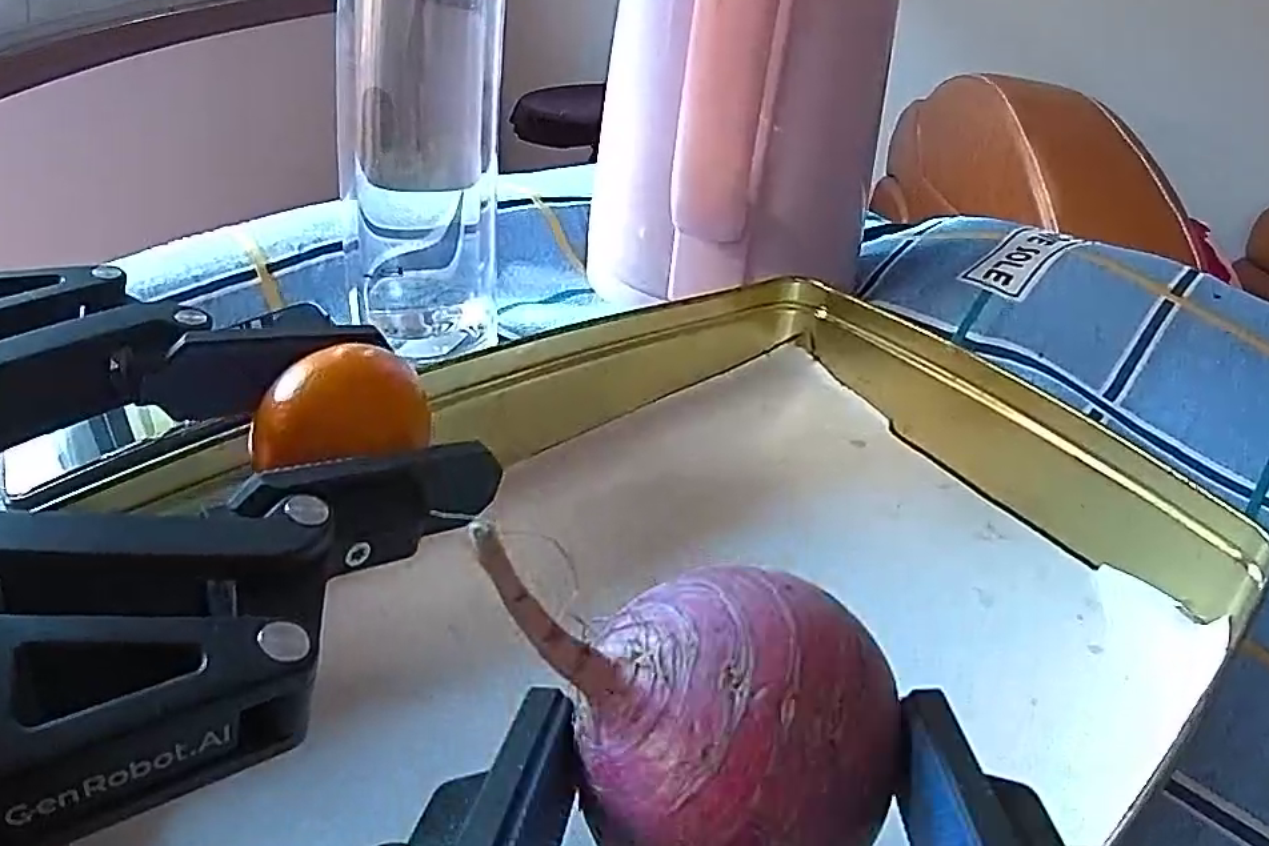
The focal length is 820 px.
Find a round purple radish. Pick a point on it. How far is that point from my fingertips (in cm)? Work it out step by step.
Where the fingertips would meet: pixel (736, 722), depth ≈ 12.9 cm
Round purple radish: pixel (741, 741), depth ≈ 9.3 cm
Ahead = object depth − fingertip depth = 9.3 − 12.9 = -3.6 cm
Right of the fingertips ≈ 0.0 cm
Down from the fingertips ≈ -0.8 cm
Straight-line distance = √(ahead² + right² + down²) = √((-3.6)² + 0.0² + (-0.8)²) = 3.7 cm
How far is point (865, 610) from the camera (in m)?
0.220
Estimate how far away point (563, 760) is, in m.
0.105
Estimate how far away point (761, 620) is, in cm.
10.3
